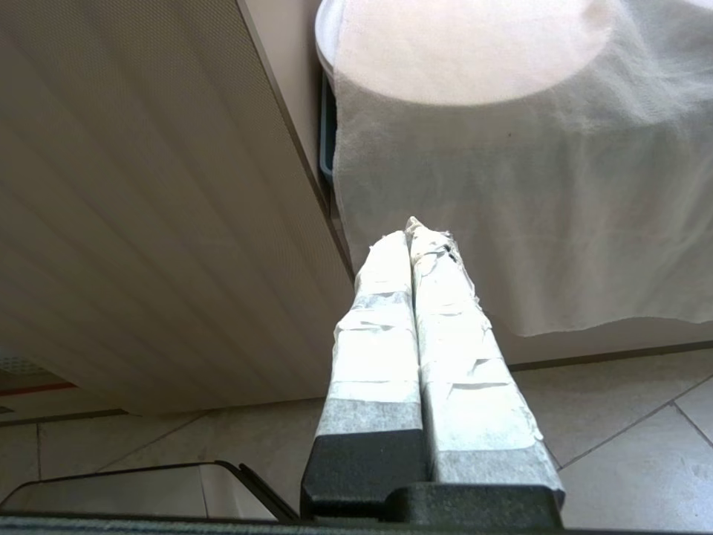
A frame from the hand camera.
the point at (690, 415) depth from viewpoint ... 0.597 m
the point at (278, 119) depth from viewpoint ... 0.287 m
greater camera distance (the point at (121, 290), the point at (98, 209)) ... the point at (121, 290)
camera range to the point at (129, 334) ... 0.508 m
the point at (51, 189) camera depth ... 0.325 m
depth reading for the point at (303, 206) ... 0.351 m
